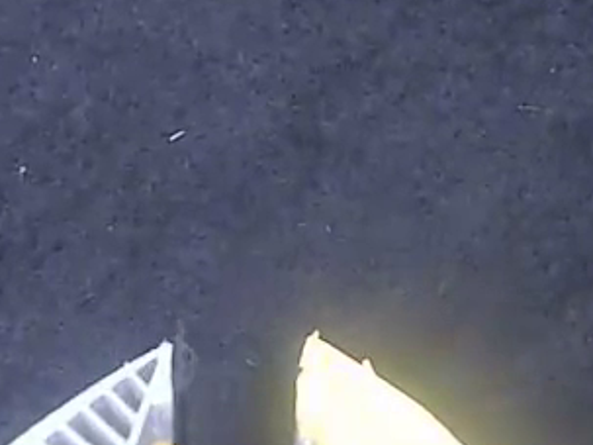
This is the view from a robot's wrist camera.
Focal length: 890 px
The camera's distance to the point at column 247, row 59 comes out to fifteen centimetres.
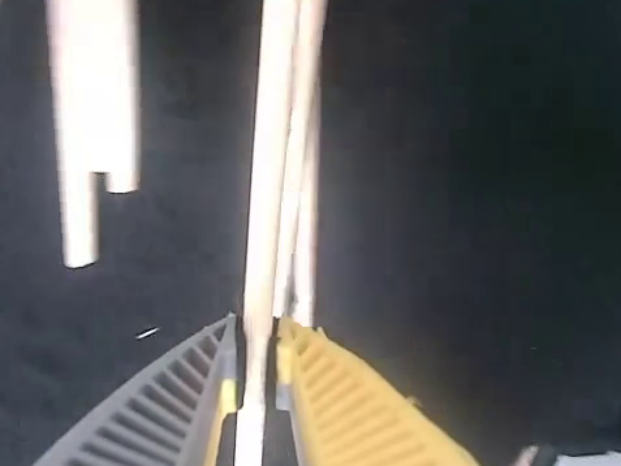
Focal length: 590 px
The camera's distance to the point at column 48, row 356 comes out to twenty-two centimetres.
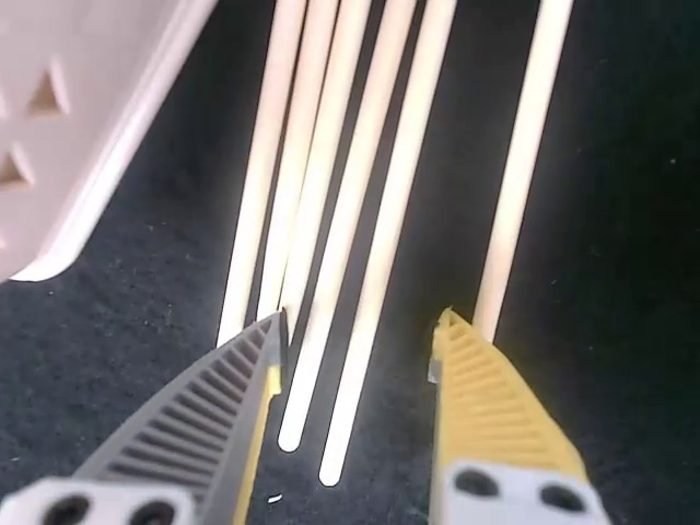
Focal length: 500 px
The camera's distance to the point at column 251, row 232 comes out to thirteen centimetres.
